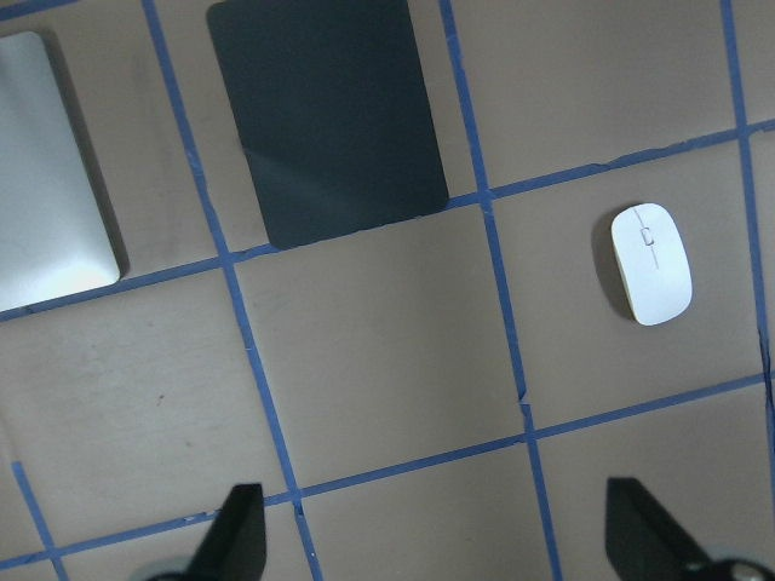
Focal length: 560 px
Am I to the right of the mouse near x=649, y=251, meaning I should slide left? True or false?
False
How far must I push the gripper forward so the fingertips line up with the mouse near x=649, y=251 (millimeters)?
351
